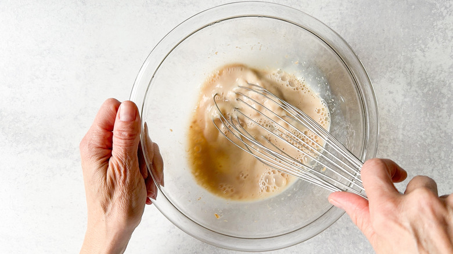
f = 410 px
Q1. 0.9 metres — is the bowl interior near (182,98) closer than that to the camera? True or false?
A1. true

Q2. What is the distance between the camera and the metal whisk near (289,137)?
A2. roughly 0.361 metres

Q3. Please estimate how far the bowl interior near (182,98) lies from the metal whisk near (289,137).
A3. roughly 0.112 metres

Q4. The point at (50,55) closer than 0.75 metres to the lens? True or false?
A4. true

